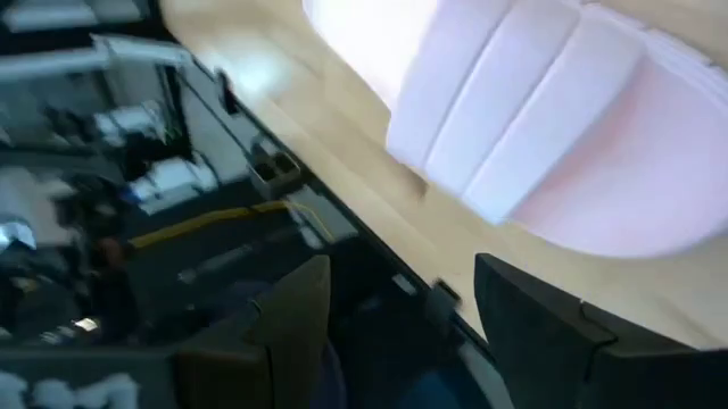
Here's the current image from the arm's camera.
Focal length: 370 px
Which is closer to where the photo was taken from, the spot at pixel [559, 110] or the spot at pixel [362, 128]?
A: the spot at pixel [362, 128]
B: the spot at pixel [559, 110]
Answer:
B
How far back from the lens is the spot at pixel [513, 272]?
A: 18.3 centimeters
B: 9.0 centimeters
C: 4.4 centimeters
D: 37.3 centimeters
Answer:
B
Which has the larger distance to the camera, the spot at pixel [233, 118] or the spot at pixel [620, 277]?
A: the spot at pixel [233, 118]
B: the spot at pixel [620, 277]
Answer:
A
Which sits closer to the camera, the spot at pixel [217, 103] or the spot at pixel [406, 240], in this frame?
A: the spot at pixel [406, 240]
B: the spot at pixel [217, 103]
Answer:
A
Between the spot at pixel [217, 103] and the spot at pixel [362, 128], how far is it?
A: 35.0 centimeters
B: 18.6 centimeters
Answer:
A
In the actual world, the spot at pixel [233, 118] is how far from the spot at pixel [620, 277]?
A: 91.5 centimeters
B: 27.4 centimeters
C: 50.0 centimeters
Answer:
C
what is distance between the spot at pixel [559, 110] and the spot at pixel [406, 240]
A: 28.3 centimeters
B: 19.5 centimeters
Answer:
B
